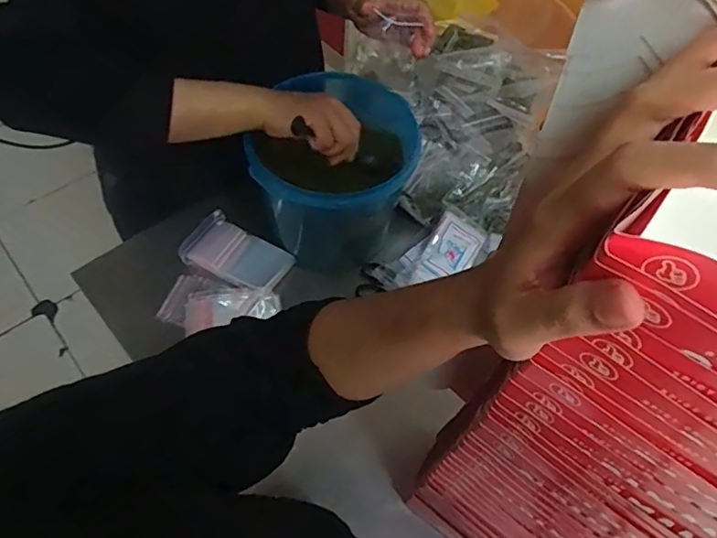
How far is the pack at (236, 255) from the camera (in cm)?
75.2
